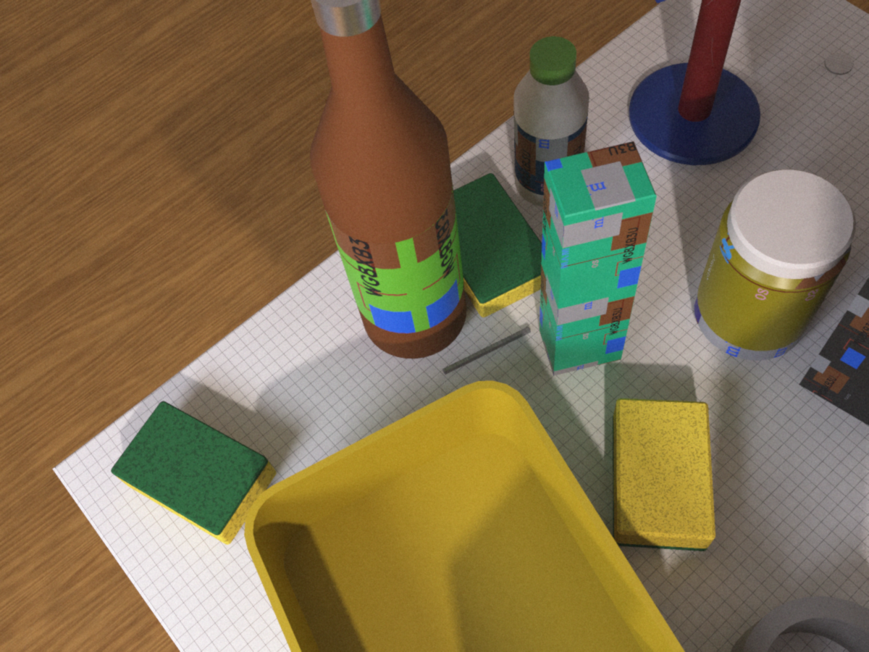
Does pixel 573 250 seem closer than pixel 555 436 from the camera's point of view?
Yes

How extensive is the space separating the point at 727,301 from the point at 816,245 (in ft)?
0.229

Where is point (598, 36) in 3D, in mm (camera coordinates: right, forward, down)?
(313, 1755, -553)

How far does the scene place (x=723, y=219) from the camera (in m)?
0.558

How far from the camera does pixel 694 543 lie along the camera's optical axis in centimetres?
55.5

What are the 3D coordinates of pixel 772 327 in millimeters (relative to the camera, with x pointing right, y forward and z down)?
(212, 577, 1)

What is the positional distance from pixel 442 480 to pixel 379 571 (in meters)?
0.071

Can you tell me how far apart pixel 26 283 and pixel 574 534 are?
4.340 feet

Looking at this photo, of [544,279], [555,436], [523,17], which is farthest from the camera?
[523,17]

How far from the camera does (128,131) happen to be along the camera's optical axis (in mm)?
1746

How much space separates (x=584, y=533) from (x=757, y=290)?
0.580 feet

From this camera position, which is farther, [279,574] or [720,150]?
[720,150]

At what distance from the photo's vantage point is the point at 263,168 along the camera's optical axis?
1677 mm

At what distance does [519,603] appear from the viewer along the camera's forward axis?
1.843 feet

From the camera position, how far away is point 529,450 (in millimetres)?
581

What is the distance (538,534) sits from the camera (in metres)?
0.580

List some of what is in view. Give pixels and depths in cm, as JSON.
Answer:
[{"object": "sponge", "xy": [194, 471], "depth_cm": 59.1}]

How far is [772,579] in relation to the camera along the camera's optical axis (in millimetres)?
558
